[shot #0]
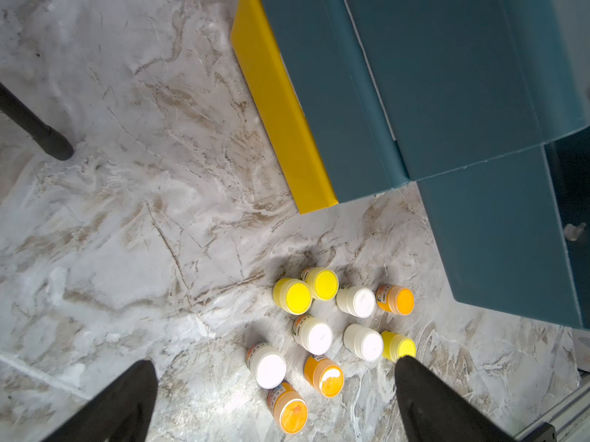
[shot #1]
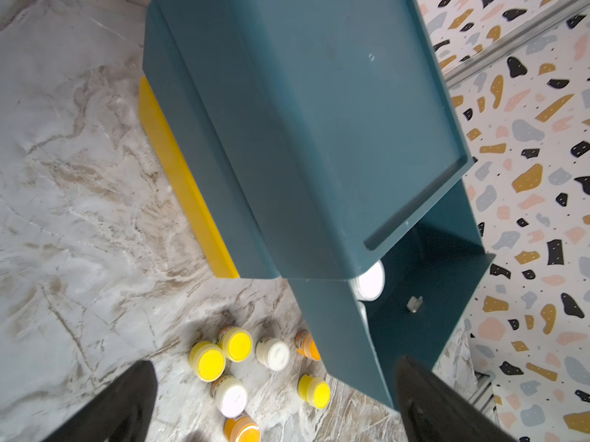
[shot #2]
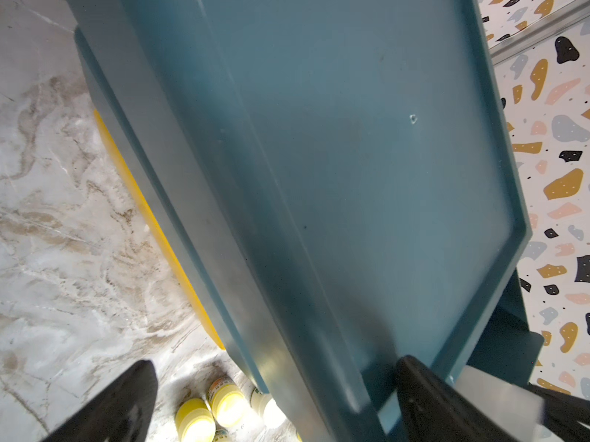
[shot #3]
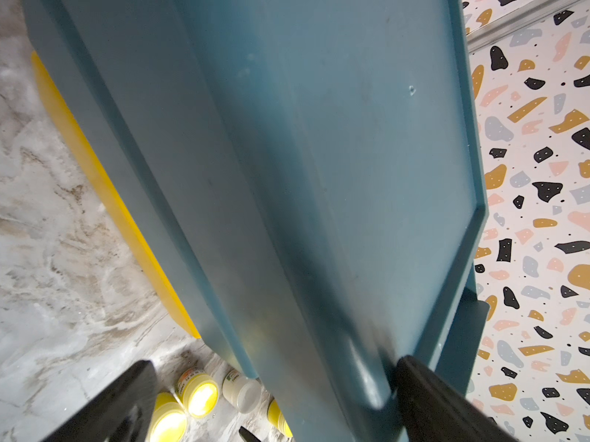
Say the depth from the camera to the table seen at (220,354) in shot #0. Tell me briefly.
24.6 cm from the camera.

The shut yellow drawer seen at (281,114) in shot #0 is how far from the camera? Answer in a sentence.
I'd estimate 24.8 cm.

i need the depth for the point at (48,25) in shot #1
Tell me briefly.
Estimated at 24.8 cm.

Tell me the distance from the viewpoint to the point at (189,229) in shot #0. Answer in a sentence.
It's 24.5 cm away.

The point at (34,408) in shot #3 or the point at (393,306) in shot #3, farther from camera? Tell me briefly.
Farther: the point at (34,408) in shot #3

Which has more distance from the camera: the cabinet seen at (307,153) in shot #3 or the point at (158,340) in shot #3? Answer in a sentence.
That's the point at (158,340) in shot #3.

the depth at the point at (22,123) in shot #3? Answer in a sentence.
It's roughly 17.4 cm from the lens.

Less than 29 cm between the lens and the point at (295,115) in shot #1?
yes

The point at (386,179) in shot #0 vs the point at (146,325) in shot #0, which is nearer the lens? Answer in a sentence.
The closer one is the point at (386,179) in shot #0.

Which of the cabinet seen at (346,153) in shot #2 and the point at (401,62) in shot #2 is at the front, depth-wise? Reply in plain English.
The cabinet seen at (346,153) in shot #2, by the look of it.

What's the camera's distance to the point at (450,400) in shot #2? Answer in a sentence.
It's 7.1 cm away.

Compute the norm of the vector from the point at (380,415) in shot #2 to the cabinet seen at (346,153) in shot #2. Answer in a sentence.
The distance is about 8.5 cm.

